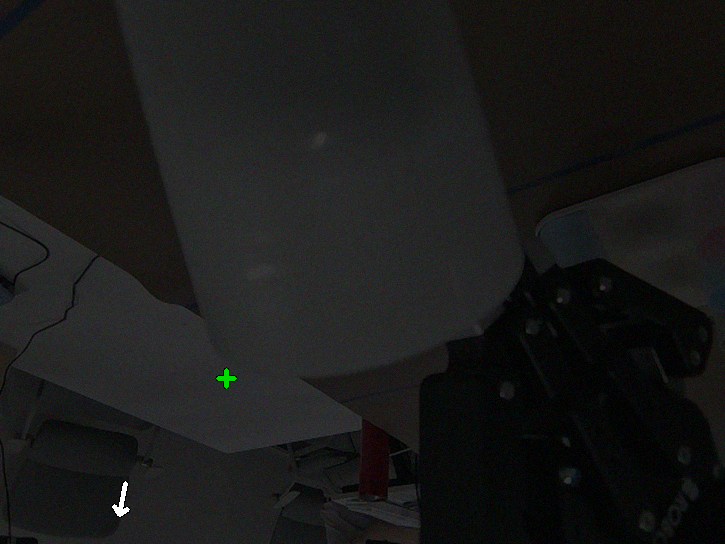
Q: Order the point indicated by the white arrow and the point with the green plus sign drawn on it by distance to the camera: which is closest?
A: the point with the green plus sign drawn on it
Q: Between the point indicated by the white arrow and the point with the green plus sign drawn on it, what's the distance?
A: 157.2 cm
